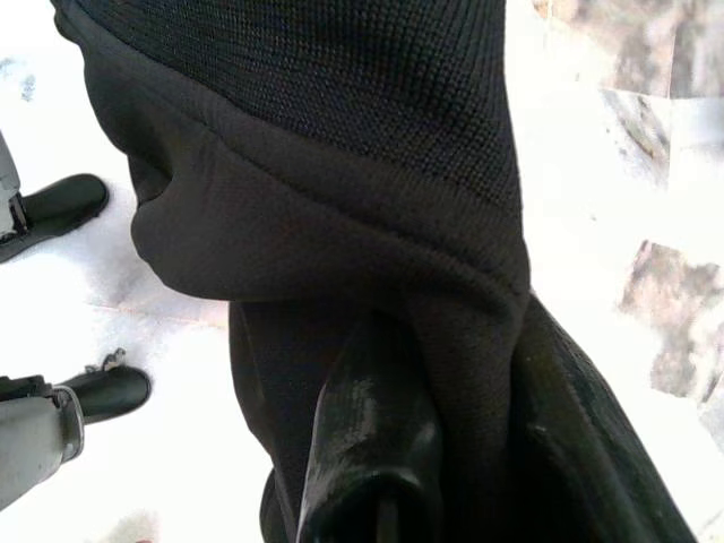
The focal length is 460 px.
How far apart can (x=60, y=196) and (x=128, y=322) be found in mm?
202

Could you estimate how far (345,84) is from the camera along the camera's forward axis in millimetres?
63

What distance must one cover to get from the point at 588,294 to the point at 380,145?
0.95 meters

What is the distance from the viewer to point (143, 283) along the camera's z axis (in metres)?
0.68

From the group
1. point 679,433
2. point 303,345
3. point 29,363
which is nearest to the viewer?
point 303,345

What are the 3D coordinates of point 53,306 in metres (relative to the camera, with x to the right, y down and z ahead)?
(-0.438, 0.055, 0.648)

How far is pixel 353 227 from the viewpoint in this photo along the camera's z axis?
2.43 inches

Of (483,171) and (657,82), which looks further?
(657,82)

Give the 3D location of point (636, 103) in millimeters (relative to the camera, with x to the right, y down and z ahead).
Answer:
(605, -361, 997)

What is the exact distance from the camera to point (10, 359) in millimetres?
628

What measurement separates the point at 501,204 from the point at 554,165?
3.146 feet

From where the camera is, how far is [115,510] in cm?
63.9

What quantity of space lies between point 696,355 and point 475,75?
44.99 inches

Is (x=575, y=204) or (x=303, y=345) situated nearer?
(x=303, y=345)

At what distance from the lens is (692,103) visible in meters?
1.04

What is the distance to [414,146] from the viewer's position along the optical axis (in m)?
0.06

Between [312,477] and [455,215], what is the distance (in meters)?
0.04

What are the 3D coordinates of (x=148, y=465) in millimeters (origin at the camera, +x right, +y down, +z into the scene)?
(-306, 285, 656)

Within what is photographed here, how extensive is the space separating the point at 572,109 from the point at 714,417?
70.5 cm

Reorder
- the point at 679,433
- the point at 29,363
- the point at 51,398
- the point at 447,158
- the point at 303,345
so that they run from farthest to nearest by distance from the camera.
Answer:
the point at 679,433
the point at 29,363
the point at 51,398
the point at 303,345
the point at 447,158

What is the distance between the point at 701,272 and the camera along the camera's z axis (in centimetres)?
98.1

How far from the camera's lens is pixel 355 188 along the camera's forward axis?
0.201 feet

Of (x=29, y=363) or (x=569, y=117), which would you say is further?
(x=569, y=117)
